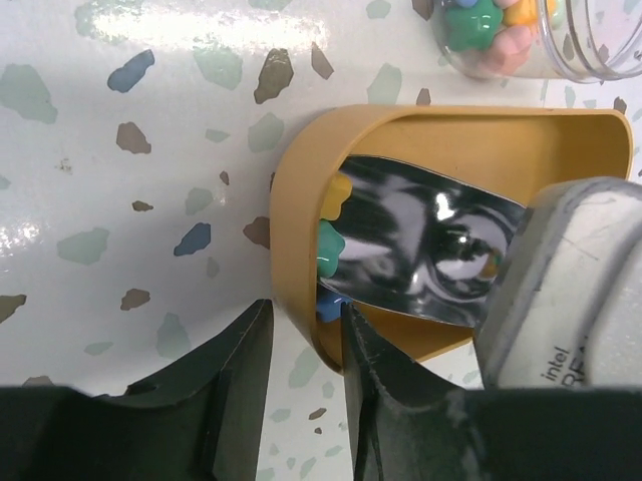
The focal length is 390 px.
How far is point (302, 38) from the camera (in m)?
0.139
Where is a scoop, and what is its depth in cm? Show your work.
Position in the image: (428, 235)
Opposite edges: (395, 310), (437, 173)
Apparent size = sqrt((437 - 395)^2 + (310 - 173)^2) = 143 px
Real size: about 6.0 cm
Depth = focal length * real size / apparent size = 390 * 6.0 / 143 = 16.4 cm
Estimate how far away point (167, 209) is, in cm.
13.4
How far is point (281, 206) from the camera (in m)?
0.129
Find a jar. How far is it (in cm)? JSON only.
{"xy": [549, 37], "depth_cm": 14.2}
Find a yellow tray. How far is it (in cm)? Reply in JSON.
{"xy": [509, 152], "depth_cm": 21.0}
